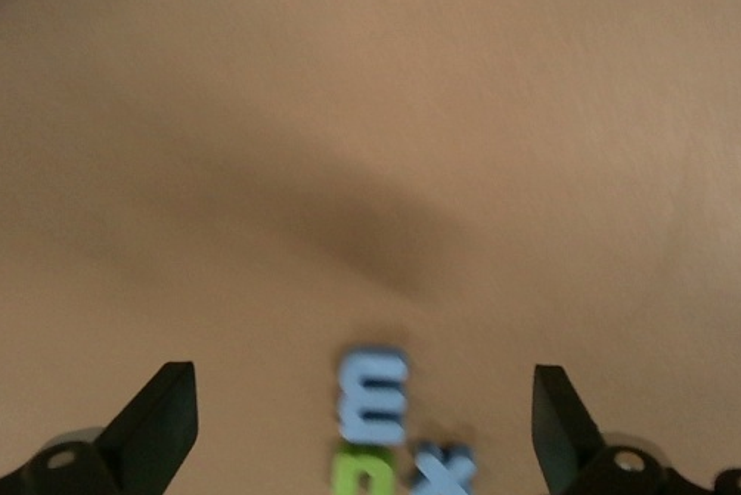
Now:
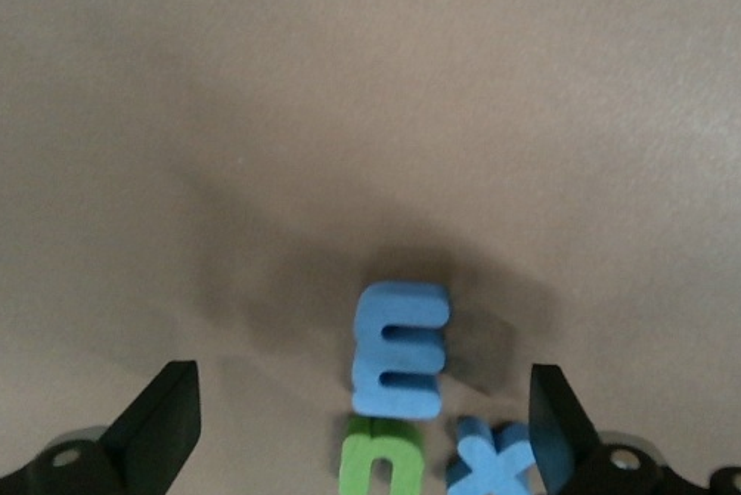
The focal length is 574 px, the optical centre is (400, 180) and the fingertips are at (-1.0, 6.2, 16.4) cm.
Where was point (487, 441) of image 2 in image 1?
[438, 457]
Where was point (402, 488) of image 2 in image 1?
[379, 494]
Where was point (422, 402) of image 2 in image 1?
[392, 432]
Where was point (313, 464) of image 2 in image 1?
[312, 478]
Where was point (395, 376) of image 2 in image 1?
[371, 414]
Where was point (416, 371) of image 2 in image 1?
[386, 411]
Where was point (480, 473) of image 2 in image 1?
[434, 482]
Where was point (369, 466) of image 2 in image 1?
[355, 478]
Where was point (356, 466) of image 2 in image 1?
[345, 478]
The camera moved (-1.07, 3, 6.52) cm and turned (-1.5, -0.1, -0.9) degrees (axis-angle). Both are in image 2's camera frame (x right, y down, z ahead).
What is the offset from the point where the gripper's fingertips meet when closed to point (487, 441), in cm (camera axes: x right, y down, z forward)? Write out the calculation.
Same point in image 1: (438, 457)
Lens distortion: small
With the camera's turn undone = (438, 457) rotated by (1.5, 0.1, 0.9) degrees = (434, 439)
Disparity in x = 434 − 487 = -53 px
Pixels from centre = 434 − 400 = 34 px
Depth = (focal length × move right − pixels from centre × move ahead) ÷ disparity = (574 × (-1.07) − 34 × 6.52) ÷ (-53) = (-614.18 − 221.68) ÷ (-53) = -835.86 ÷ (-53) = 15.8 cm
Right of the camera = (x − centre x) × depth ÷ focal length = (487 − 400) × 15.8 ÷ 574 = 2.4 cm
Down from the camera = (y − centre y) × depth ÷ focal length = (441 − 180) × 15.8 ÷ 574 = 7.2 cm
From the fingertips = (right, down, depth) − fingertips = (2.4, 7.2, 15.8) − (-1.0, 6.2, 16.4) = (3.4, 1.0, -0.6) cm
Would the fingertips close on that exact spot? maybe
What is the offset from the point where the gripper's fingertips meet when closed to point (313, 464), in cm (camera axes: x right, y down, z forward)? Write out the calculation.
Same point in image 1: (312, 478)
Lens distortion: small
With the camera's turn undone = (312, 478) rotated by (1.5, 0.1, 0.9) degrees = (310, 458)
Disparity in y = 458 − 464 = -6 px, too small to triangulate
Depth ≈ 16.8 cm
Right of the camera = (x − centre x) × depth ÷ focal length = (313 − 400) × 16.8 ÷ 574 = -2.5 cm
Down from the camera = (y − centre y) × depth ÷ focal length = (464 − 180) × 16.8 ÷ 574 = 8.3 cm
From the fingertips = (right, down, depth) − fingertips = (-2.5, 8.3, 16.8) − (-1.0, 6.2, 16.4) = (-1.5, 2.1, 0.4) cm
Would the fingertips close on that exact spot? no
